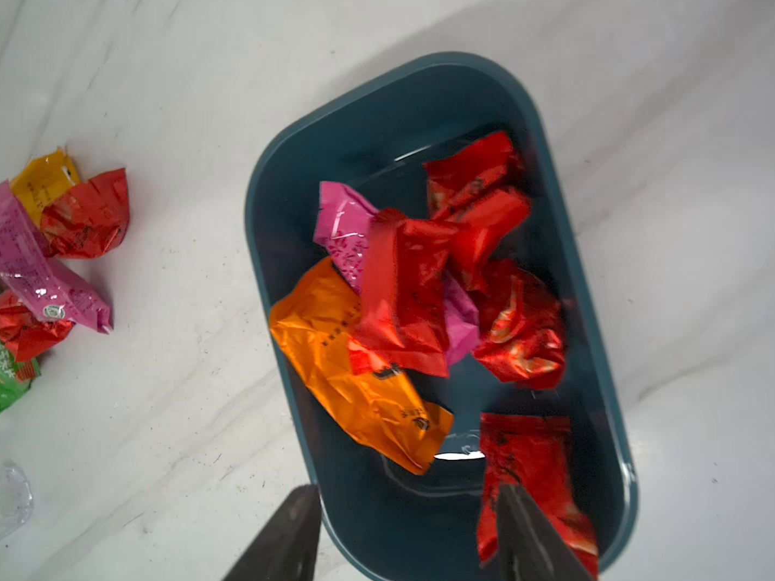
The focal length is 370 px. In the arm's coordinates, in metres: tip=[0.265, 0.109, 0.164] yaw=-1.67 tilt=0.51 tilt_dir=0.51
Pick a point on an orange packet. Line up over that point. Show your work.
Orange packet: at (376, 409)
Where the gripper would land: (482, 370)
Gap right in the image ≈ -0.057 m
Gap up in the image ≈ -0.019 m
Image right, in the arm's axes = (cos(yaw), sin(yaw)) = (cos(-1.67), sin(-1.67)) = (-0.099, -0.995)
Image up, in the arm's axes = (-sin(yaw), cos(yaw)) = (0.995, -0.099)
Move = gap right × image right + gap up × image up = -0.057 × (-0.099, -0.995) + (-0.019) × (0.995, -0.099) = (-0.013, 0.059) m
Goal = tip + move = (0.265, 0.109) + (-0.013, 0.059) = (0.252, 0.168) m
Distance to move = √((-0.013)² + 0.059²) = 0.060 m
Lined up before the move (within 0.02 m)? 0.060 ≥ 0.02, so no
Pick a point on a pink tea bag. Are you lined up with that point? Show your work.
Pink tea bag: at (58, 295)
Where the gripper would land: (482, 370)
Gap right in the image ≈ -0.335 m
Gap up in the image ≈ 0.040 m
Image right, in the arm's axes = (cos(yaw), sin(yaw)) = (cos(-1.67), sin(-1.67)) = (-0.099, -0.995)
Image up, in the arm's axes = (-sin(yaw), cos(yaw)) = (0.995, -0.099)
Move = gap right × image right + gap up × image up = -0.335 × (-0.099, -0.995) + 0.040 × (0.995, -0.099) = (0.073, 0.329) m
Goal = tip + move = (0.265, 0.109) + (0.073, 0.329) = (0.338, 0.438) m
Distance to move = √(0.073² + 0.329²) = 0.337 m
Lined up (within 0.02 m)? 0.337 ≥ 0.02, so no
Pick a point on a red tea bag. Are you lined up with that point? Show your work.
Red tea bag: at (521, 350)
Where the gripper would land: (482, 370)
Gap right in the image ≈ 0.025 m
Gap up in the image ≈ 0.022 m
Image right, in the arm's axes = (cos(yaw), sin(yaw)) = (cos(-1.67), sin(-1.67)) = (-0.099, -0.995)
Image up, in the arm's axes = (-sin(yaw), cos(yaw)) = (0.995, -0.099)
Move = gap right × image right + gap up × image up = 0.025 × (-0.099, -0.995) + 0.022 × (0.995, -0.099) = (0.019, -0.027) m
Goal = tip + move = (0.265, 0.109) + (0.019, -0.027) = (0.284, 0.082) m
Distance to move = √(0.019² + (-0.027)²) = 0.033 m
Lined up (within 0.02 m)? 0.033 ≥ 0.02, so no
